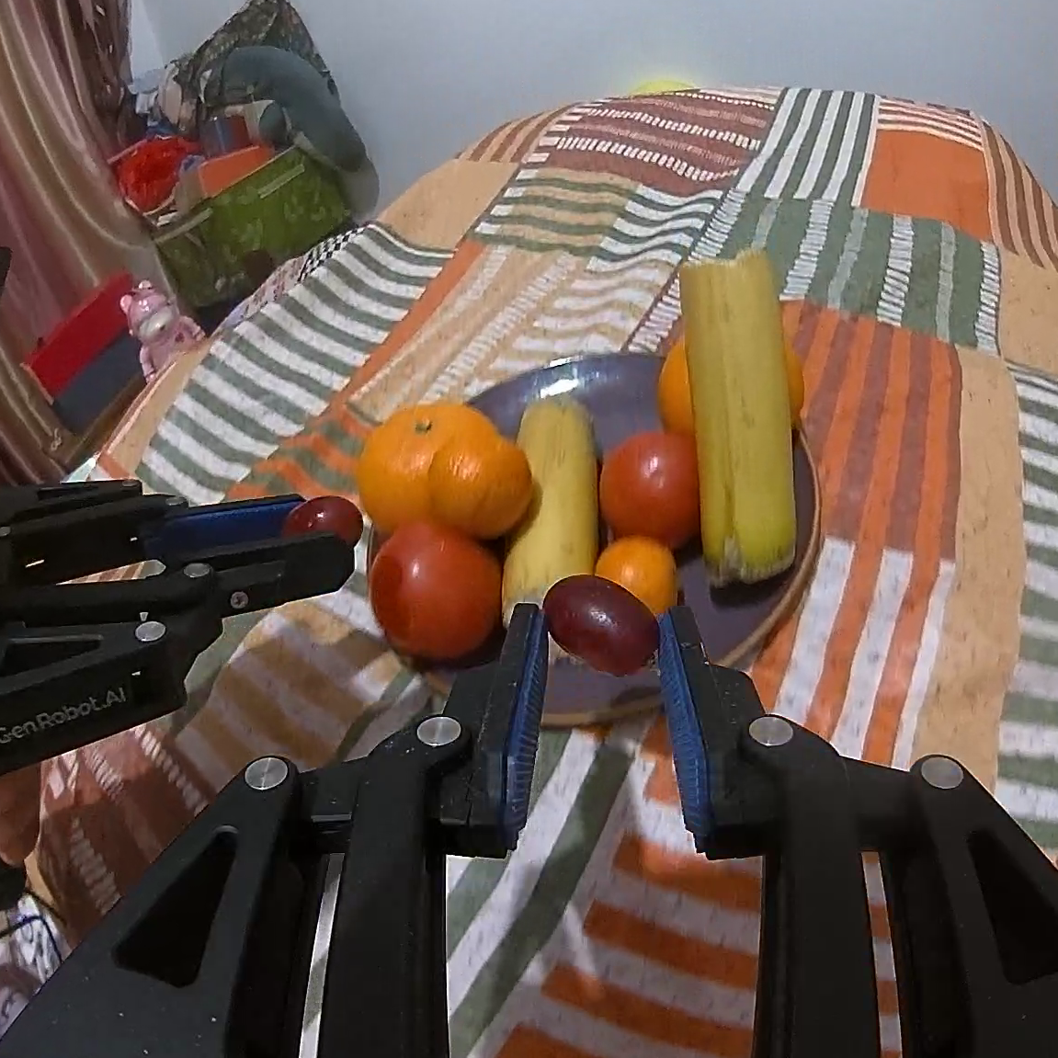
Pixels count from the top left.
Between the dark red grape located at (600, 622) and the striped patchwork bedspread located at (1018, 601), the greater distance from the camera belongs to the striped patchwork bedspread.
Width-wise, the peeled banana located at (733, 315) comes in at 3.2cm.
The segment joining the dark red grape located at (600, 622) and the striped patchwork bedspread located at (1018, 601) has a length of 17.4cm.
The peeled banana located at (733, 315) appears at a camera distance of 17.0cm.
